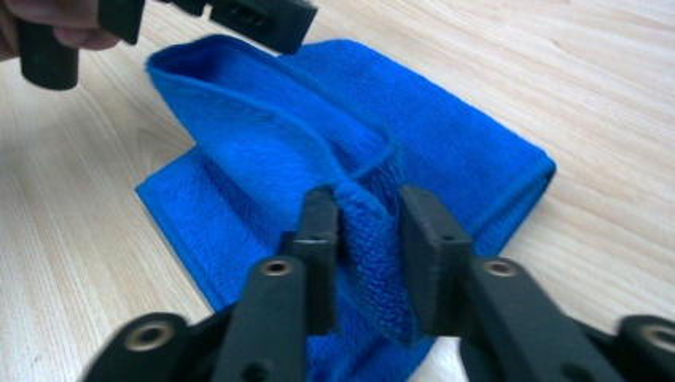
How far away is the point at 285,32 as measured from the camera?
14.7 centimetres

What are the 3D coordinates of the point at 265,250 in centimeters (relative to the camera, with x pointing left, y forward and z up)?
(2.9, 14.2, -2.5)

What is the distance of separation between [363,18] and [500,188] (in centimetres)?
19.6

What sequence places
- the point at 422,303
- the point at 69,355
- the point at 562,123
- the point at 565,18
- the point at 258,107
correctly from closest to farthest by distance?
the point at 422,303 < the point at 258,107 < the point at 69,355 < the point at 562,123 < the point at 565,18

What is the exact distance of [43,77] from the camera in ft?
0.581

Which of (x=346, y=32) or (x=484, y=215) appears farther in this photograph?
(x=346, y=32)

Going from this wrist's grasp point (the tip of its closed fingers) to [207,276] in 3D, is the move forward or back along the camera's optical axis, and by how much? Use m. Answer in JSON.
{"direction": "forward", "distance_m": 0.026}

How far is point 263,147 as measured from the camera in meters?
0.106

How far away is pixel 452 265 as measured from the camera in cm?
7.2

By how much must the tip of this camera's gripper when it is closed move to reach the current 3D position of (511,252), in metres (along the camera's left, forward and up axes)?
(-0.066, 0.035, -0.020)

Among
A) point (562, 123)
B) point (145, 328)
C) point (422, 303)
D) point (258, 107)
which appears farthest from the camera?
point (562, 123)

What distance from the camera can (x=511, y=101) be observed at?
0.653 ft

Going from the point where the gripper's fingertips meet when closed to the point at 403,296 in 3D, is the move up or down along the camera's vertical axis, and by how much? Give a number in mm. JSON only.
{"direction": "down", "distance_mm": 22}

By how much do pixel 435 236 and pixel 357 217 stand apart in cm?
2.3

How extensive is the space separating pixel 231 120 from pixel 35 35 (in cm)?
13.1

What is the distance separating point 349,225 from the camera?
0.091 metres

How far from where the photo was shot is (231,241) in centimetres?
14.8

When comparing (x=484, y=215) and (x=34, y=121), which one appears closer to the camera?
(x=484, y=215)

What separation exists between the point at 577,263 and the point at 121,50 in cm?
35.7

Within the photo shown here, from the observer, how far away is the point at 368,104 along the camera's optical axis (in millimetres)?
171

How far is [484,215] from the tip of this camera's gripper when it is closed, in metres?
0.044

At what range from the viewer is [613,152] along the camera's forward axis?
0.170m

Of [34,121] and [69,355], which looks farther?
[34,121]

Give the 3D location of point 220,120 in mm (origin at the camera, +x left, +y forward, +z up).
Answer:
(39, 116, 24)

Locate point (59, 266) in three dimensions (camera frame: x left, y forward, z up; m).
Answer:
(0.141, 0.175, -0.039)

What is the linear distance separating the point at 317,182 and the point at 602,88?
0.193 meters

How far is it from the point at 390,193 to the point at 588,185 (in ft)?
0.393
